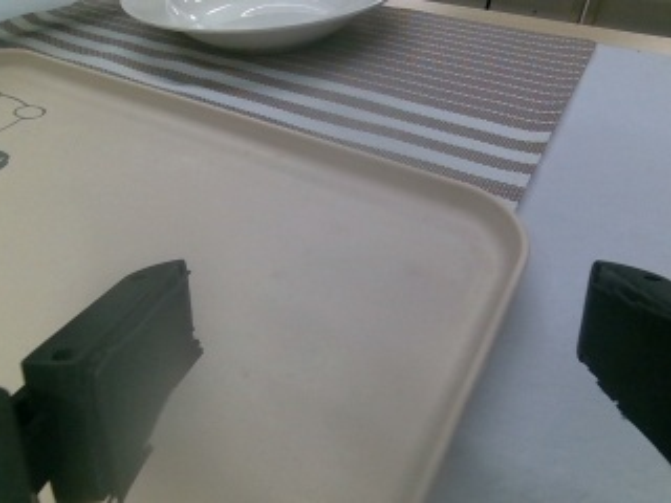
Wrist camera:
[request] How far is the tray at (340, 239) from where the picture was taken?
[reply] 0.190 m.
[request] please estimate depth for pixel (139, 202)
[reply] 0.212 m.
[request] Camera distance of pixel (334, 260)?
[reply] 0.182 m.
[request] Tell me how far into the scene pixel (38, 267) sits, measured from the camera.
[reply] 0.186 m.
[request] Which lies at the greater depth: pixel (225, 187) or pixel (265, 294)?
[reply] Pixel (225, 187).
[request] How much distance separates the camera from pixel (439, 70)?
[reply] 0.300 m.
[request] What depth does the camera see pixel (292, 116) at?
[reply] 0.265 m.
[request] How far would I have to move to get from the tray at (340, 239) to pixel (439, 70) in a straight line?
[reply] 0.173 m.
